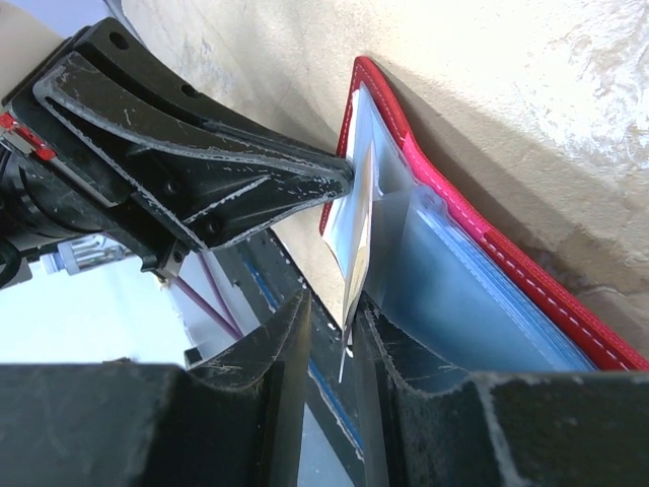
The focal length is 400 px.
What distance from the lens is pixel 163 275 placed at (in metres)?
0.195

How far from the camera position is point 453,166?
142 millimetres

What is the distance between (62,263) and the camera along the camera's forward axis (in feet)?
2.065

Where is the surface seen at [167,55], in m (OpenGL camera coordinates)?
(-0.158, 0.187, -0.380)

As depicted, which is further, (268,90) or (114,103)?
(268,90)

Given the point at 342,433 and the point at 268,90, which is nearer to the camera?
the point at 268,90

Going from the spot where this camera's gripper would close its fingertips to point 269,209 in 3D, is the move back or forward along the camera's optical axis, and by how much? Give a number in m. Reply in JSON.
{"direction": "forward", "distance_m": 0.047}

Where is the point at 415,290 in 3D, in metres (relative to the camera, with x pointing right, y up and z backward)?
(0.031, -0.015, -0.149)

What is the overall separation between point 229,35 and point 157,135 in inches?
5.55

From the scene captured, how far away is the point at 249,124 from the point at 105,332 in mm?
2662

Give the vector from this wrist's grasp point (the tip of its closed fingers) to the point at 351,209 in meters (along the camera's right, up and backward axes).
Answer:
(0.010, 0.037, -0.036)

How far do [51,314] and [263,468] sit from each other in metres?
2.929

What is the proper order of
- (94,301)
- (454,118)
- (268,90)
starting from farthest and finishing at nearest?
(94,301)
(268,90)
(454,118)

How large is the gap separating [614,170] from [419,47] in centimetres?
7.6

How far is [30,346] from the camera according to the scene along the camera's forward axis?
2.281 meters

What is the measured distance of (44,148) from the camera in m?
0.146

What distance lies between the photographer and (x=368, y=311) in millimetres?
115

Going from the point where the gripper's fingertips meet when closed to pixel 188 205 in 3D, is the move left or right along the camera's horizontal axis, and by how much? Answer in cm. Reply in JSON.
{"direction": "left", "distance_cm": 6.7}

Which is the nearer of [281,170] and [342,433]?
[281,170]

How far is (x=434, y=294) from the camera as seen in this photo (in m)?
0.142

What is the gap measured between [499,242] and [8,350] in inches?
114.49

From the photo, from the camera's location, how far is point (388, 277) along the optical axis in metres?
0.159

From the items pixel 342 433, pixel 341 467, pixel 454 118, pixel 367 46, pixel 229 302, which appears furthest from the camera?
pixel 229 302

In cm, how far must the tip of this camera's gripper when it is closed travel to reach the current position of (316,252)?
10.2

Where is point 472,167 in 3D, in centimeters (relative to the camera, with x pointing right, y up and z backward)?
(4.8, 2.8, -13.6)

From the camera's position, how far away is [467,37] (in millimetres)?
122

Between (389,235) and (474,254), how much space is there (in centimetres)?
3.6
